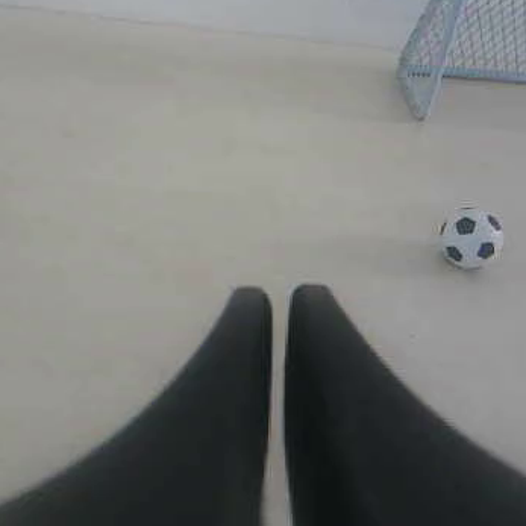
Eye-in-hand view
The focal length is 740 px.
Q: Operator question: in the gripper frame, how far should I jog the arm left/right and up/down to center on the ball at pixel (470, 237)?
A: right: 0.104 meters, down: 0.106 meters
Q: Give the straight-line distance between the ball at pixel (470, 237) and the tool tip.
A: 0.315 meters
